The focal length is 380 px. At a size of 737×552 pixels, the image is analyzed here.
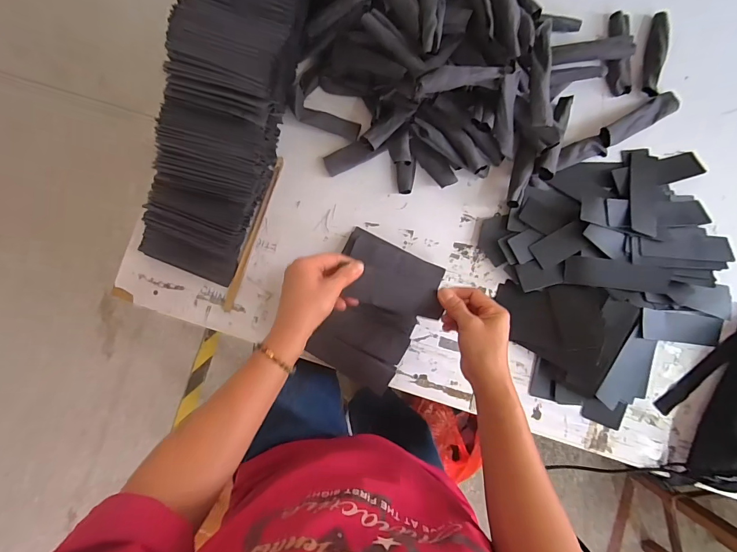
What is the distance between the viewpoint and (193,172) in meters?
0.574

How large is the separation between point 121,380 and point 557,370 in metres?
1.436

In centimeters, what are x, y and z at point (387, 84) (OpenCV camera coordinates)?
(3.0, -29.9, 58.4)

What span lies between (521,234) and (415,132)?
0.236 metres

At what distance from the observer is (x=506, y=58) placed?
52.5cm

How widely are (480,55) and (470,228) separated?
26.0 cm

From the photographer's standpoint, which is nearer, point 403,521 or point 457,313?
point 403,521

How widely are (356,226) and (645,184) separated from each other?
0.487m

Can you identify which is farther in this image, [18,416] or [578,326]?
[18,416]

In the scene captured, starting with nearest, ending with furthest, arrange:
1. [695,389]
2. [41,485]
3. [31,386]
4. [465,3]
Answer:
1. [465,3]
2. [695,389]
3. [41,485]
4. [31,386]

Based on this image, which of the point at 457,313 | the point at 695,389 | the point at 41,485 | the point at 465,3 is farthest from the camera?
the point at 41,485

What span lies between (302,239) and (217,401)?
32.4 centimetres

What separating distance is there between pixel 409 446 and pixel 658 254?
1.986ft

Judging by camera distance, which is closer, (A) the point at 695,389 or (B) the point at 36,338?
(A) the point at 695,389

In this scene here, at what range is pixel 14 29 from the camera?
4.958 ft

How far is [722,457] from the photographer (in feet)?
1.985

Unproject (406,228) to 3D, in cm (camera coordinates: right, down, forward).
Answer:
(6.4, -8.0, 63.5)

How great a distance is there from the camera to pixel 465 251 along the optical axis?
0.632 metres

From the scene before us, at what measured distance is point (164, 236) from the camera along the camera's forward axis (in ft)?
2.038

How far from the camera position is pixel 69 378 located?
139.2 cm

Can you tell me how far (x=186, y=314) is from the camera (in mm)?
628

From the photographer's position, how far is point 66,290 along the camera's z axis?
4.831 ft

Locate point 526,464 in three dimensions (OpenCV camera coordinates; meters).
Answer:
(0.165, 0.196, 0.392)
